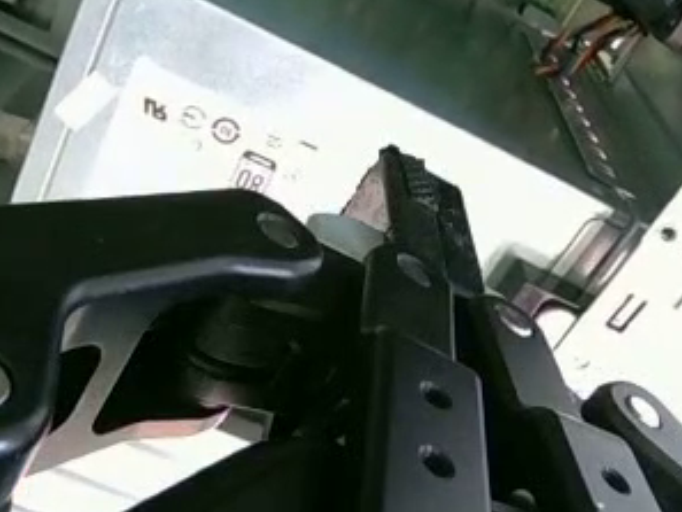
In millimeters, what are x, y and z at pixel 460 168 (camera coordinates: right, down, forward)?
(29, -21, 218)

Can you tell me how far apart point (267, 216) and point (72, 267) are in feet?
0.10

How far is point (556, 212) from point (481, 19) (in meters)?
0.12

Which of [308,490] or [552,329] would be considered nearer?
[308,490]

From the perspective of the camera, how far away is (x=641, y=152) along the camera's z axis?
0.26 metres

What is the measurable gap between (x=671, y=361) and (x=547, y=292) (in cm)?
24.3

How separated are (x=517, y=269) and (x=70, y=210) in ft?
0.49

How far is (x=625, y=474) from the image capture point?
0.09m

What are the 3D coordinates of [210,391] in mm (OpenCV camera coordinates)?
(-16, 17, 113)

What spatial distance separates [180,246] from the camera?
0.10 meters

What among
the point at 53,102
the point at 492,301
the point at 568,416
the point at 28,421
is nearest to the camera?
the point at 28,421

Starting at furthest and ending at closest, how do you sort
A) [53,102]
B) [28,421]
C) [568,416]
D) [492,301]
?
[53,102], [492,301], [568,416], [28,421]

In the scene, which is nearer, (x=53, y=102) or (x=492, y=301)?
(x=492, y=301)

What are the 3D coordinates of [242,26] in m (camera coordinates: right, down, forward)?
(-0.022, -0.051, 0.203)

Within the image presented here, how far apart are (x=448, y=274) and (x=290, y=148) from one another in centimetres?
9.6

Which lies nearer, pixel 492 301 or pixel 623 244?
pixel 492 301

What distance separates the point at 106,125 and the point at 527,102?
0.12 m

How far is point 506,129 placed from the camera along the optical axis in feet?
0.75

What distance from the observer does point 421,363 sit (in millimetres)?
96

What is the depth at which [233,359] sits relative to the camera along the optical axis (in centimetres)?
11.2

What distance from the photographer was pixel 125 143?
0.715ft

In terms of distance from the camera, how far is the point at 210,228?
0.352 ft

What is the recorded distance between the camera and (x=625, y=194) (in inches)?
9.12
